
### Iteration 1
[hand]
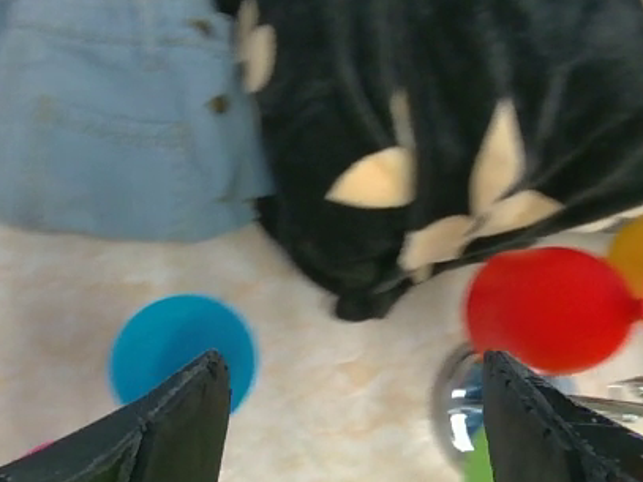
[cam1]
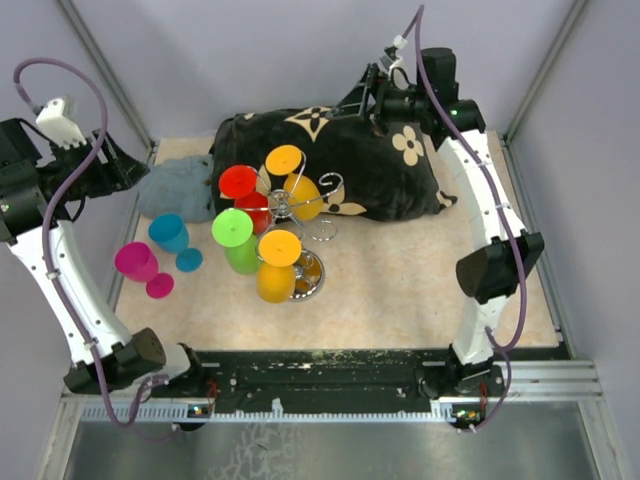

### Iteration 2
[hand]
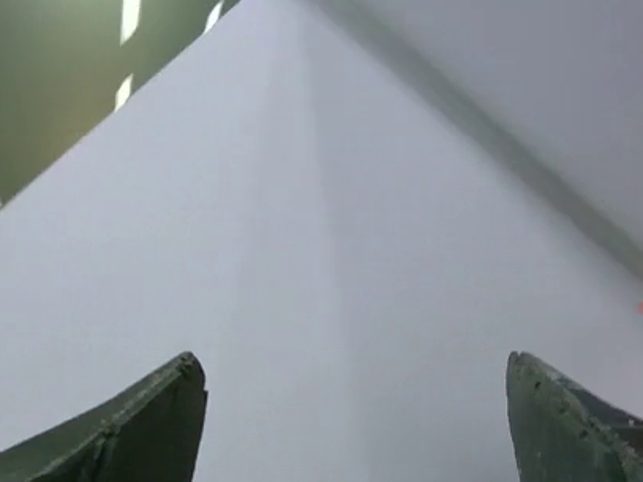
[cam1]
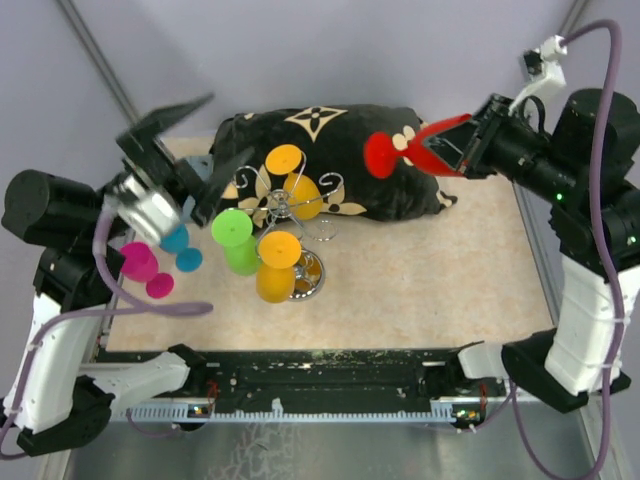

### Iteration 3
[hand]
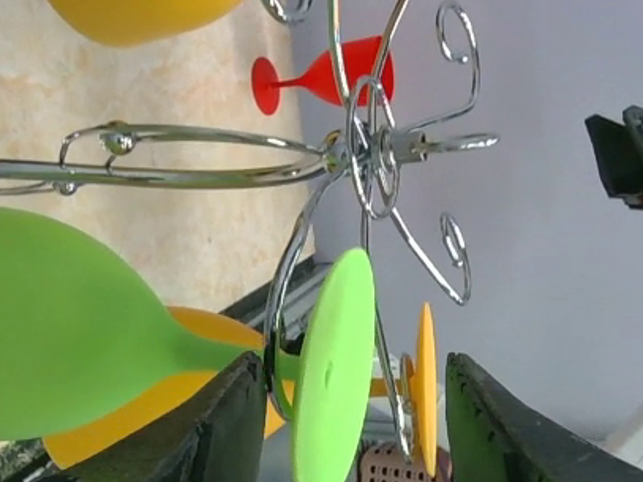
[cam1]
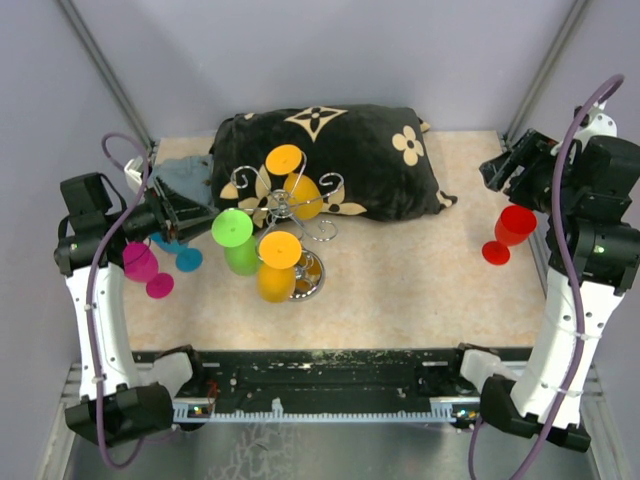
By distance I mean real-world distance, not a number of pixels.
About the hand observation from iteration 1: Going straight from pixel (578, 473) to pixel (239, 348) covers 31.0cm.
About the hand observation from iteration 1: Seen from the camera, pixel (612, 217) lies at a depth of 55.0cm.
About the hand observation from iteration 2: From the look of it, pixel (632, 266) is 100.6cm from the camera.
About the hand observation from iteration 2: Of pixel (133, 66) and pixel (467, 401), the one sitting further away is pixel (133, 66).
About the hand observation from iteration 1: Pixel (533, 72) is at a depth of 44.2cm.
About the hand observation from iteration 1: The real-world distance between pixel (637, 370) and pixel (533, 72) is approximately 35.7cm.
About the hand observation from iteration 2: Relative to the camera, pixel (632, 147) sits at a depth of 87.2cm.
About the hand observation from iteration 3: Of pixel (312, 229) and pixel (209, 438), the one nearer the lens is pixel (209, 438).
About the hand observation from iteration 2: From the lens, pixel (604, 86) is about 83.2cm away.
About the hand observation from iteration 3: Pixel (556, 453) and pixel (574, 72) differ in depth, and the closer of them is pixel (556, 453).
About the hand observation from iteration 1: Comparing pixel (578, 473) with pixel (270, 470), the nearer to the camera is pixel (578, 473).
